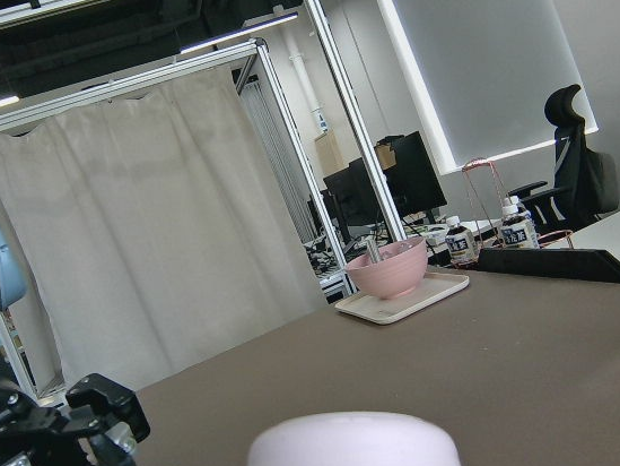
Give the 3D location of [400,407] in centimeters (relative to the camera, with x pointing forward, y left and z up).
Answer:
(65.8, -11.3, -21.9)

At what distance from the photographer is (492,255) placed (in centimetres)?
109.4

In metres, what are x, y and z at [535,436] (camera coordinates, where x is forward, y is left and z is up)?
(0.496, -0.213, -0.192)

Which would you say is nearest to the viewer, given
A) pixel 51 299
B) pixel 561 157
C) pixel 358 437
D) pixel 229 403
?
pixel 358 437

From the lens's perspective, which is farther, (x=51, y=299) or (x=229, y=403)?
(x=51, y=299)

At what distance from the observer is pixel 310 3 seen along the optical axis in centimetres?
138.2

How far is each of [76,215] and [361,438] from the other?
6.108 feet

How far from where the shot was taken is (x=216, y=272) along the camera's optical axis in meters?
1.89

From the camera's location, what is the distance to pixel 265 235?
6.328 ft

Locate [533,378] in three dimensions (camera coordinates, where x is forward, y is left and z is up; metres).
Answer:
(0.602, -0.256, -0.166)

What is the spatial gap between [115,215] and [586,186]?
2334mm

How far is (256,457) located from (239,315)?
180.6 centimetres

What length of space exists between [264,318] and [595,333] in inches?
54.52

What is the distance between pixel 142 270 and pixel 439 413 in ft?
4.67

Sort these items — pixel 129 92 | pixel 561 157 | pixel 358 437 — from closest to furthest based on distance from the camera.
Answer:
pixel 358 437, pixel 129 92, pixel 561 157

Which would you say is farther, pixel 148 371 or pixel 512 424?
pixel 148 371

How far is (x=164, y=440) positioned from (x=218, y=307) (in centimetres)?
103.6

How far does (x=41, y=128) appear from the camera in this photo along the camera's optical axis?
5.861 ft

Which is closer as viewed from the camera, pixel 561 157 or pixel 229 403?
pixel 229 403

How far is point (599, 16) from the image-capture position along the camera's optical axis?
277.4cm

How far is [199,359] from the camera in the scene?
1.85m

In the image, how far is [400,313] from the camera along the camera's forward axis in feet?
3.31

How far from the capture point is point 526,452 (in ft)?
1.56
